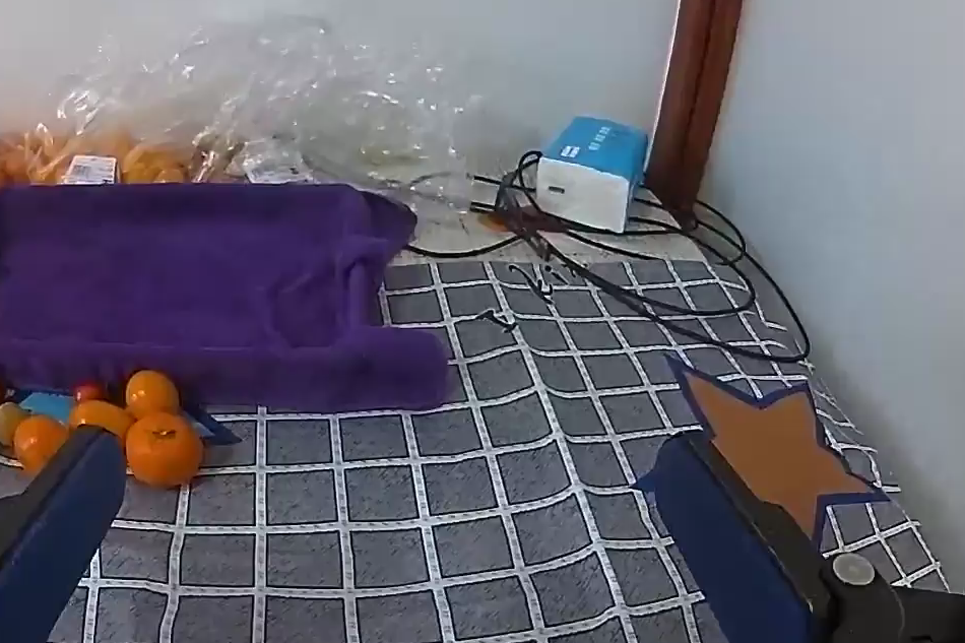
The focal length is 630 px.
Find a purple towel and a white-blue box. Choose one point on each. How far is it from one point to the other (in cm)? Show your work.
Purple towel: at (245, 292), depth ≈ 45.0 cm
White-blue box: at (589, 173), depth ≈ 54.3 cm
Offset across the image ≈ 30.3 cm
Depth offset = 54.3 - 45.0 = 9.3 cm
Distance = √(offset across the image² + depth offset²) = √(30.3² + 9.3²) = 31.7 cm
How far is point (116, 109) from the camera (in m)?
0.575
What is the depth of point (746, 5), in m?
0.566
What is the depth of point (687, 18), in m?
0.620
